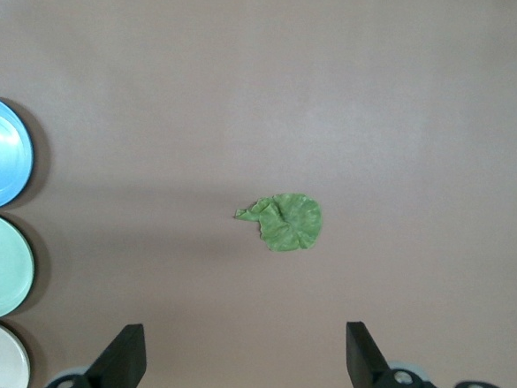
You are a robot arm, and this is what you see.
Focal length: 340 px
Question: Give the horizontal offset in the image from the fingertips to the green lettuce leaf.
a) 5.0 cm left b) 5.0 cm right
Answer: b

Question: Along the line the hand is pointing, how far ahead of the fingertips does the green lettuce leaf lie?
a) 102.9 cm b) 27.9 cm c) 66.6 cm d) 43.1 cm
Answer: d

